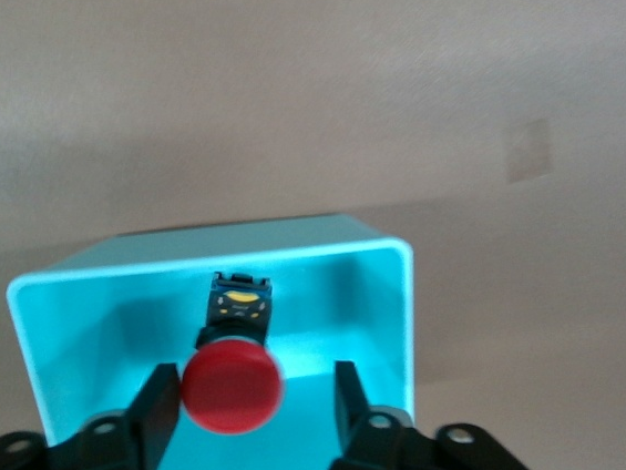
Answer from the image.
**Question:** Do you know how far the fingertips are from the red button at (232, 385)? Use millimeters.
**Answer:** 18 mm away.

